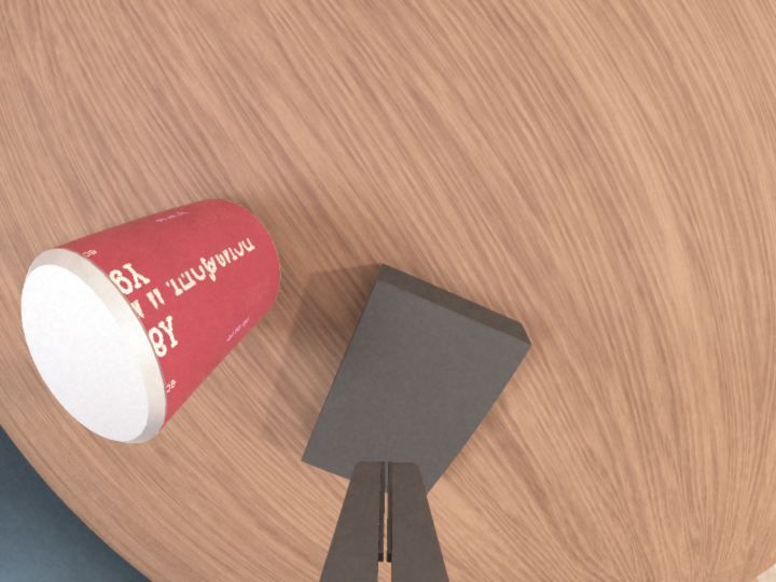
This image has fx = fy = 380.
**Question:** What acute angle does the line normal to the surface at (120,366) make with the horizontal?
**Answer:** 90 degrees

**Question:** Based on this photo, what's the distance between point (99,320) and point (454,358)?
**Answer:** 14.4 cm

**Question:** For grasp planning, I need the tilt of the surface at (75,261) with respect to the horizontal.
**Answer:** 47 degrees

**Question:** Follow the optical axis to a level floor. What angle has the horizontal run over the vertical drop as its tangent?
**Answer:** 21 degrees

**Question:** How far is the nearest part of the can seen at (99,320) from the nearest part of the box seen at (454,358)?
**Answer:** 4.5 cm

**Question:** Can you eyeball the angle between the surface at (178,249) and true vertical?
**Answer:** 0 degrees

